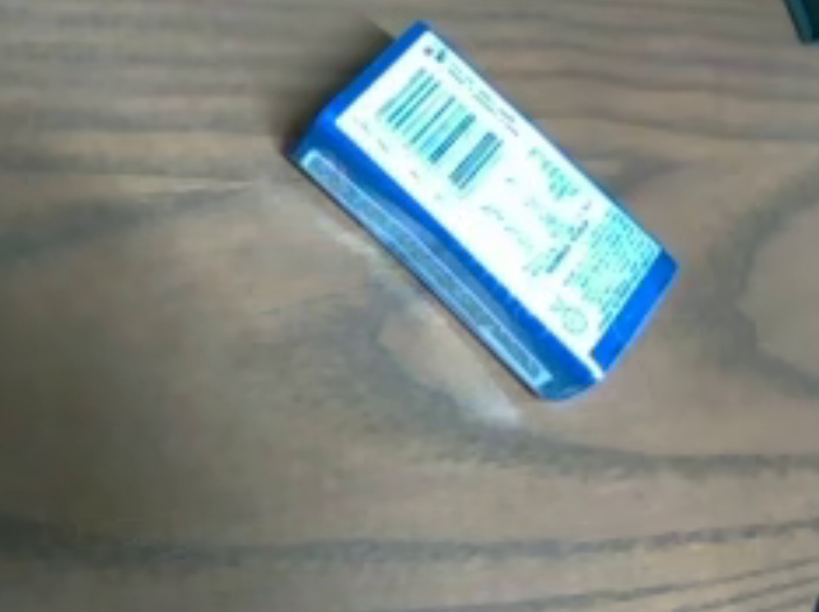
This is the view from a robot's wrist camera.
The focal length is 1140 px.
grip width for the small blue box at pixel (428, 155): 1.6 inches
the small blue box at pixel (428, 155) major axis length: 3.0 inches
